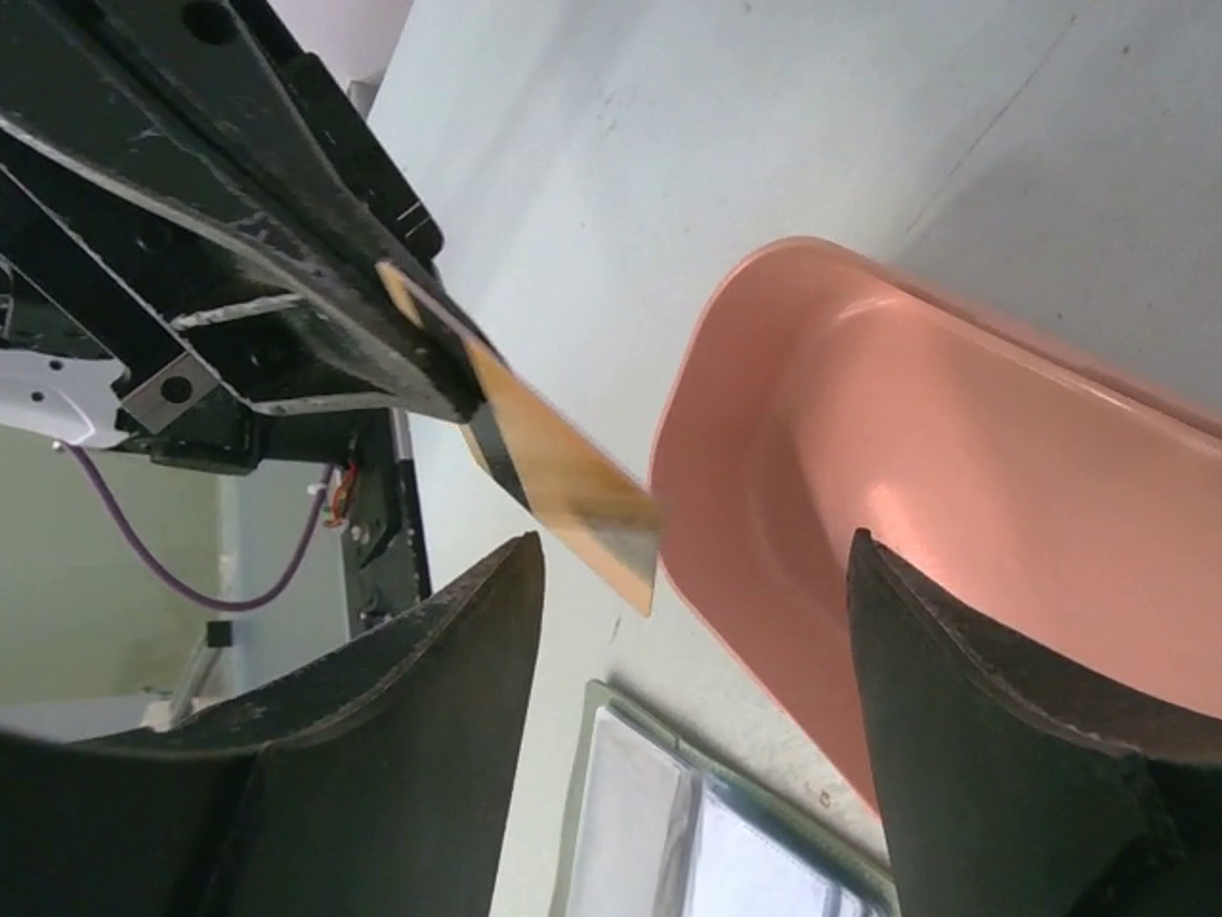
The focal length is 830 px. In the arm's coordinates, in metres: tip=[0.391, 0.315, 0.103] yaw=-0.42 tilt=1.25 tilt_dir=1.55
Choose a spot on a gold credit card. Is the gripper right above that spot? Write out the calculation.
Gold credit card: at (550, 469)
Going straight down, the gripper lands at: (693, 552)
Gap right in the picture ~ 0.006 m (measured in the arm's xy plane; from this camera angle, the point appears left of the landing spot)
Gap up in the picture ~ 0.010 m
Picture right, in the arm's axes = (cos(yaw), sin(yaw)) = (cos(-0.42), sin(-0.42)) = (0.913, -0.408)
Picture up, in the arm's axes = (-sin(yaw), cos(yaw)) = (0.408, 0.913)
Move = gap right * picture right + gap up * picture up = 0.006 * (0.913, -0.408) + 0.010 * (0.408, 0.913) = (0.010, 0.007) m
Goal = tip + move = (0.391, 0.315) + (0.010, 0.007) = (0.401, 0.322) m
Distance to move = sqrt(0.010**2 + 0.007**2) = 0.012 m
Lined up (within 0.02 m)? 0.012 < 0.02, so yes
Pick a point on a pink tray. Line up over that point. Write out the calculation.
Pink tray: at (1192, 558)
Going straight down, the gripper lands at: (693, 552)
Gap right in the picture ~ 0.054 m
Gap up in the picture ~ -0.001 m
Picture right, in the arm's axes = (cos(yaw), sin(yaw)) = (cos(-0.42), sin(-0.42)) = (0.913, -0.408)
Picture up, in the arm's axes = (-sin(yaw), cos(yaw)) = (0.408, 0.913)
Move = gap right * picture right + gap up * picture up = 0.054 * (0.913, -0.408) + (-0.001) * (0.408, 0.913) = (0.049, -0.023) m
Goal = tip + move = (0.391, 0.315) + (0.049, -0.023) = (0.440, 0.292) m
Distance to move = sqrt(0.049**2 + (-0.023)**2) = 0.054 m
Lined up to begin with (within 0.02 m)? 0.054 >= 0.02, so no
